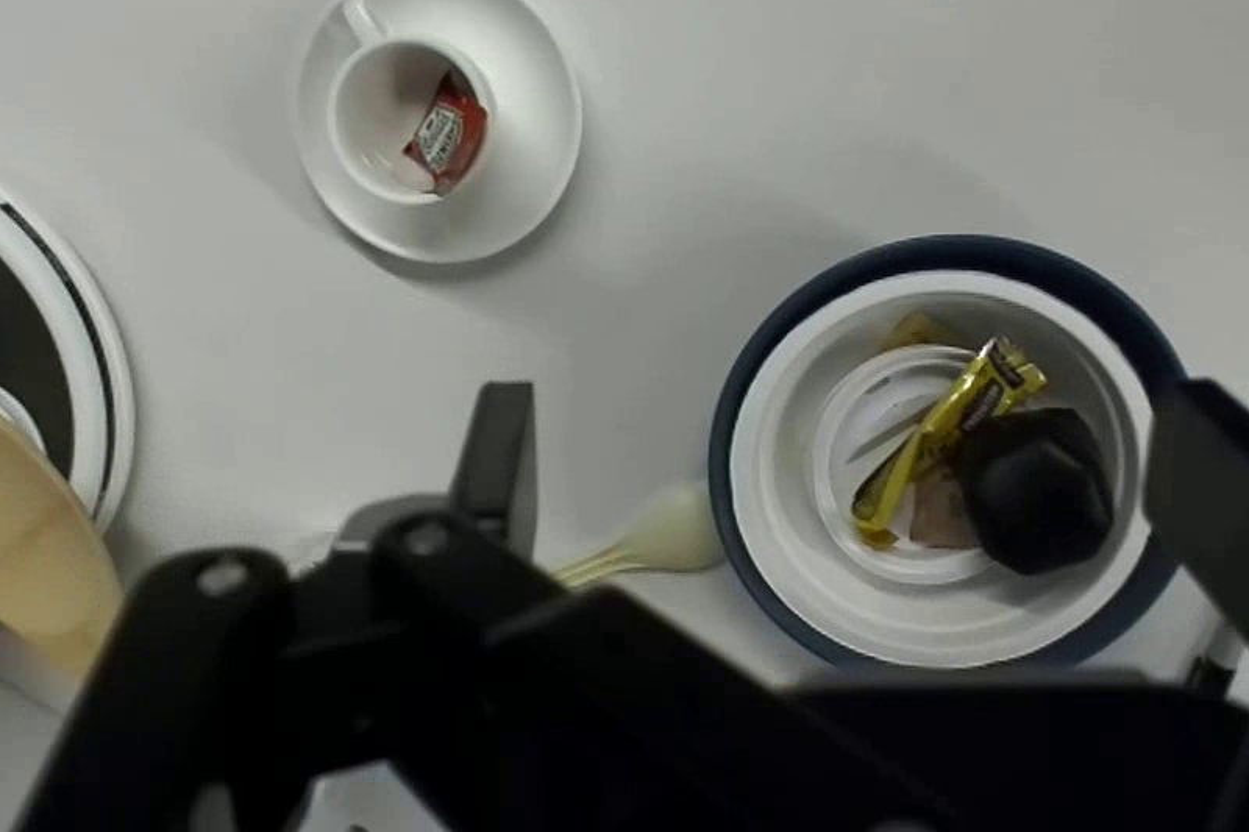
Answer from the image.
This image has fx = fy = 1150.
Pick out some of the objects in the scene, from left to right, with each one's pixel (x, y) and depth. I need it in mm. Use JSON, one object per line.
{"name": "red candy wrapper", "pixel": [447, 141], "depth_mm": 428}
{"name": "beige plastic spoon", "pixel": [675, 531], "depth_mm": 498}
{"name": "white bowl", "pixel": [995, 615], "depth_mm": 447}
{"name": "yellow wrapper", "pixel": [999, 376], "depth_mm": 442}

